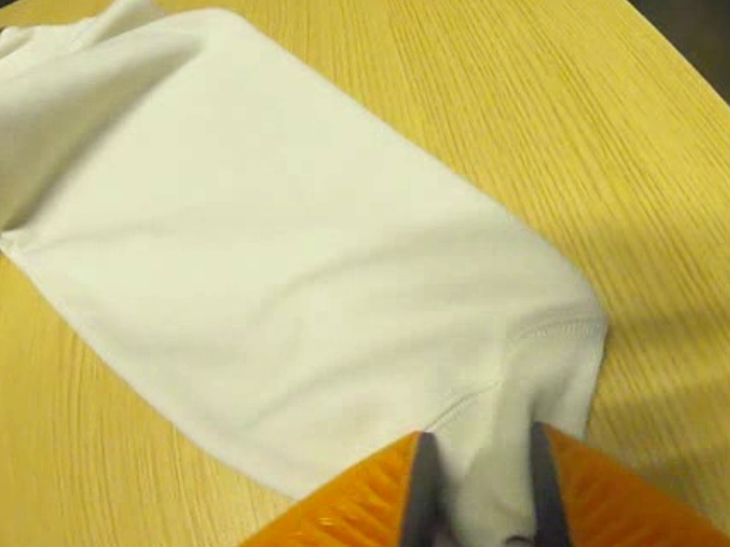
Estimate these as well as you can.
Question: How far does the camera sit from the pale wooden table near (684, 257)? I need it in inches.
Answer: 6.5 in from the camera.

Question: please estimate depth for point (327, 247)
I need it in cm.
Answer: Around 19.1 cm.

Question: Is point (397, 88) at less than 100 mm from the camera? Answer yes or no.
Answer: no

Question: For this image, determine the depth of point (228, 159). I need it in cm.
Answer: Around 22.7 cm.

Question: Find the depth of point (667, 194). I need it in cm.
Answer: Estimated at 17.8 cm.

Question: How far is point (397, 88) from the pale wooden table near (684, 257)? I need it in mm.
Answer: Close to 154 mm.

